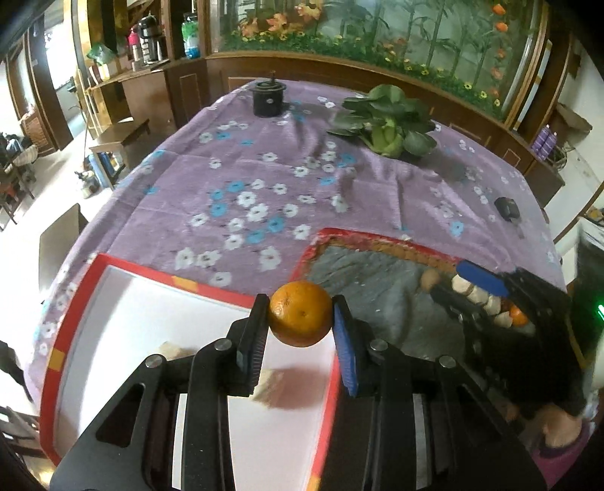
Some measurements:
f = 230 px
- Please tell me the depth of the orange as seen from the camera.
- around 10.3 cm
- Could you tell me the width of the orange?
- around 3.0 cm
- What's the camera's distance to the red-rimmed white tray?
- around 17.9 cm
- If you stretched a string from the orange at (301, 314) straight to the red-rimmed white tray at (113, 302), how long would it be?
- around 20.8 cm
